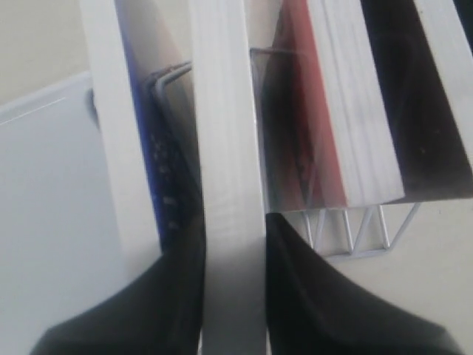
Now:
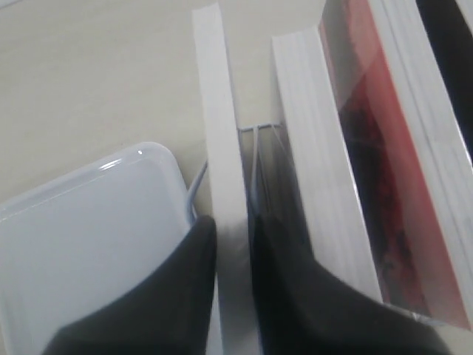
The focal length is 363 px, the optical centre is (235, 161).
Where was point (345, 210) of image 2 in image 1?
[235, 90]
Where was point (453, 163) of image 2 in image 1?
[347, 41]
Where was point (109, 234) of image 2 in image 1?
[53, 167]
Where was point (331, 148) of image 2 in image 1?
[226, 26]
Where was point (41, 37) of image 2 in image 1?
out of view
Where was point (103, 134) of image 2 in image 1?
[48, 63]
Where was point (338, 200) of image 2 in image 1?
[229, 79]
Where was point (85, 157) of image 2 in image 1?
[28, 88]
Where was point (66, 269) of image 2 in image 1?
[10, 201]
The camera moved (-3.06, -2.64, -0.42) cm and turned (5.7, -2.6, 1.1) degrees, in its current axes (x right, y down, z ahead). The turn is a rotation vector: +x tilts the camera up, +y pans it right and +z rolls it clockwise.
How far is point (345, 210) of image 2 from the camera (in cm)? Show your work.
Match in image 1: (235, 90)
Lens distortion: small
With the camera's turn undone = (235, 90) rotated by (-5.7, 2.6, -1.1) degrees = (250, 127)
Parallax in x = 250 - 345 = -95 px
Pixels from centre = 250 - 235 = 15 px
Depth = (focal length * move right - pixels from centre * move ahead) / parallax = (363 * (-3.06) - 15 * (-0.42)) / (-95) = (-1110.78 - (-6.3)) / (-95) = -1104.48 / (-95) = 11.6 cm
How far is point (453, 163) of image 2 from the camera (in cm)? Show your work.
Match in image 1: (347, 41)
Lens distortion: small
With the camera's turn undone = (347, 41) rotated by (-5.7, 2.6, -1.1) degrees = (360, 76)
Parallax in x = 360 - 453 = -93 px
Pixels from centre = 360 - 235 = 125 px
Depth = (focal length * move right - pixels from centre * move ahead) / parallax = (363 * (-3.06) - 125 * (-0.42)) / (-93) = (-1110.78 - (-52.5)) / (-93) = -1058.28 / (-93) = 11.4 cm
